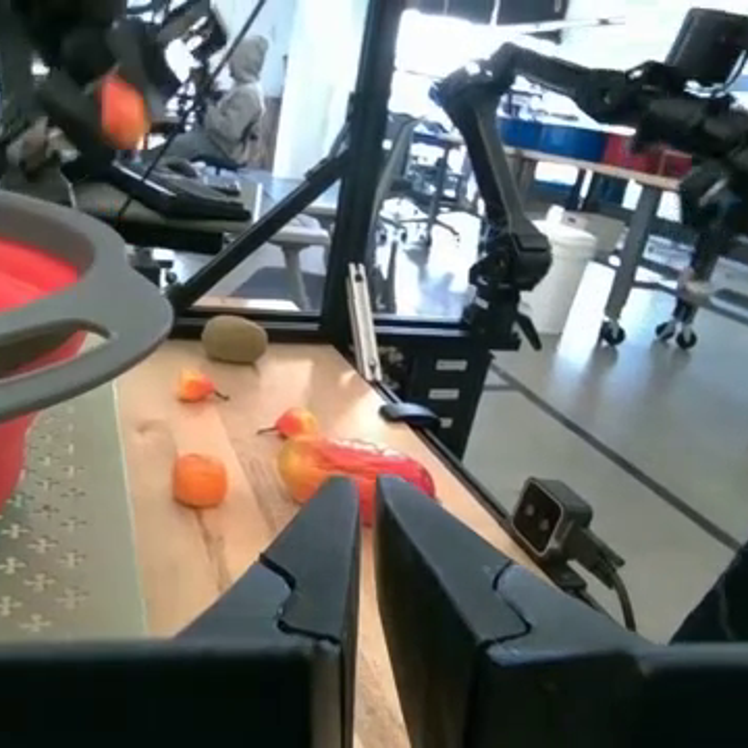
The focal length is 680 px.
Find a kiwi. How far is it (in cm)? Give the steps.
Pixel: (235, 341)
Edge pixels: (202, 339), (266, 339)
Span in the image = 266 - 202 = 64 px
Physical span: about 7.1 cm
Depth = focal length * physical span / span in the image = 680 * 7.1 / 64 = 75.4 cm
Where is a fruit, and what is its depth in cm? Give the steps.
Pixel: (198, 470)
Edge pixels: (173, 481), (227, 481)
Span in the image = 227 - 173 = 54 px
Physical span: about 3.9 cm
Depth = focal length * physical span / span in the image = 680 * 3.9 / 54 = 49.1 cm
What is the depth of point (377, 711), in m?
0.338
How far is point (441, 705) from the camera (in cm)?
7.1
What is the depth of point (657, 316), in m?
4.354
